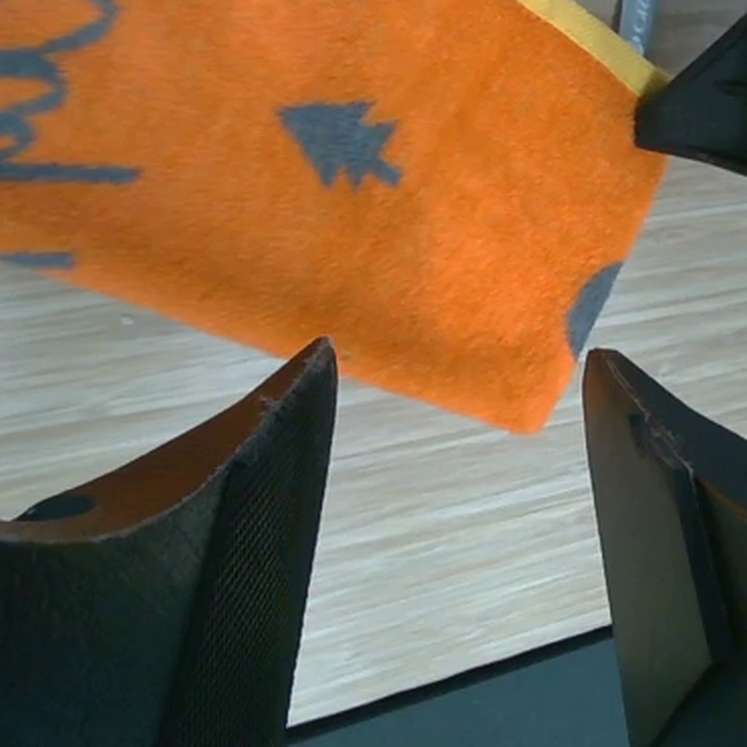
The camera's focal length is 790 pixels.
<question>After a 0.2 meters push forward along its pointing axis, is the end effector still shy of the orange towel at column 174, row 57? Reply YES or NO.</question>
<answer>NO</answer>
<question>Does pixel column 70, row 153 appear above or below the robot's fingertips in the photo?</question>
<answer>Above</answer>
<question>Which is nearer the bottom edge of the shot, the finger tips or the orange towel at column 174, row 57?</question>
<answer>The finger tips</answer>
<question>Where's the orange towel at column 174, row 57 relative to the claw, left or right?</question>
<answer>Left</answer>
